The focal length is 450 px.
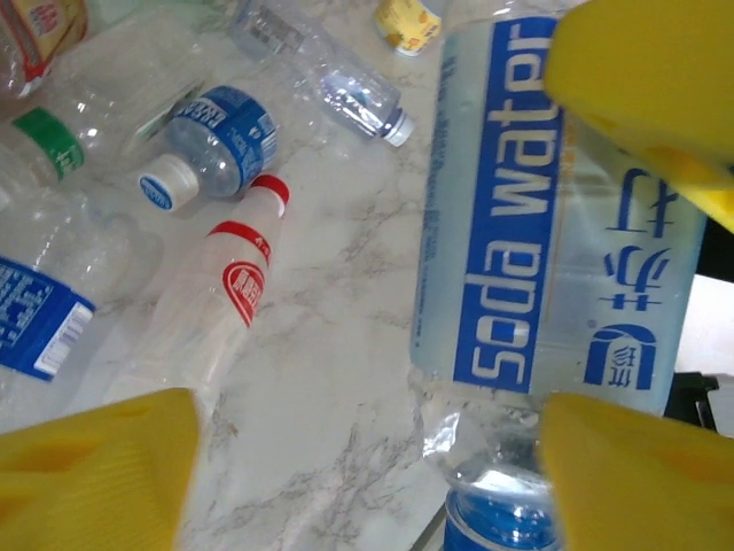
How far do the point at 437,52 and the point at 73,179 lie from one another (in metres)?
0.476

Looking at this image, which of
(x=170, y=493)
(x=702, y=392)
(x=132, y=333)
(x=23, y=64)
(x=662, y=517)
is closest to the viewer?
(x=662, y=517)

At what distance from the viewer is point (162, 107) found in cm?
28.4

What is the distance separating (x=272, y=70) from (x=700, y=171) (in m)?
0.384

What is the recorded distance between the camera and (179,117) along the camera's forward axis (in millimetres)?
282

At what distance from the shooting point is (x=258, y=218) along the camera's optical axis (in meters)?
0.303

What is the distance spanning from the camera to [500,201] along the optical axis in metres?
0.092

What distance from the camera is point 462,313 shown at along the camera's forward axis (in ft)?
0.321

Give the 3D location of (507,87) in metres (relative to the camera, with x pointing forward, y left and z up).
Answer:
(0.089, -0.028, 0.037)

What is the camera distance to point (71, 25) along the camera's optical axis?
26.1 cm

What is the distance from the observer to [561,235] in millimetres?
89

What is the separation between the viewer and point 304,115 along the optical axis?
0.413 metres

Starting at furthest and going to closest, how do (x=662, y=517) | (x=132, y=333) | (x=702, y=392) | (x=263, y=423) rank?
(x=702, y=392), (x=263, y=423), (x=132, y=333), (x=662, y=517)

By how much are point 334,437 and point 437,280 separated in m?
0.256

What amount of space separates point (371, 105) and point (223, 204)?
0.561ft

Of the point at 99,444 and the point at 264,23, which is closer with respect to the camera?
the point at 99,444

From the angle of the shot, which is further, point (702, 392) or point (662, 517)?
point (702, 392)

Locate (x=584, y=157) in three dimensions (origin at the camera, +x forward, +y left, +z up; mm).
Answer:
(86, -42, 22)

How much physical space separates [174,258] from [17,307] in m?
0.112

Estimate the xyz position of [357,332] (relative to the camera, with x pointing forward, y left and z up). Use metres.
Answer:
(0.366, 0.007, -0.048)

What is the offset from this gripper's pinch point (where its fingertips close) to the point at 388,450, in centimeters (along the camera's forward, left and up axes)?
(25.1, -1.7, -10.7)

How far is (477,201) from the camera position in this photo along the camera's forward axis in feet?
0.308

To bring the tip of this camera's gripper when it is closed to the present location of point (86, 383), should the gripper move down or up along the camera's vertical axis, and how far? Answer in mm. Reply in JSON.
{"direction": "down", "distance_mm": 32}

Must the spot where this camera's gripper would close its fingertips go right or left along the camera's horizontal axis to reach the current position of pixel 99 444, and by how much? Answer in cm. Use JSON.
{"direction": "left", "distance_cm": 4.2}

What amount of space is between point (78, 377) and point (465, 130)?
254 mm

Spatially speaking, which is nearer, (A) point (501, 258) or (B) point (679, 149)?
(B) point (679, 149)

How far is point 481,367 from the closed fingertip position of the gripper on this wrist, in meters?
0.026
